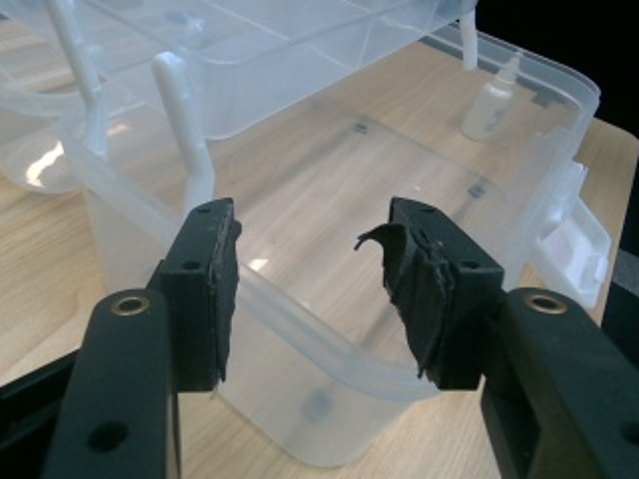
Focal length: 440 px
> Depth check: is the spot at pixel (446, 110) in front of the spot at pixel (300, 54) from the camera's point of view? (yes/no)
No
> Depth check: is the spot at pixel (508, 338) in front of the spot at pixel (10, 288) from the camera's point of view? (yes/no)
Yes
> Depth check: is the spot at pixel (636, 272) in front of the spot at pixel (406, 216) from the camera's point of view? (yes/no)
No
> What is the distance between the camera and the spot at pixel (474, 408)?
242 mm
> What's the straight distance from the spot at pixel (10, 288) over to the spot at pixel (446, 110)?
442 mm
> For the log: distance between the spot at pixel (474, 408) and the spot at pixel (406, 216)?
180 mm
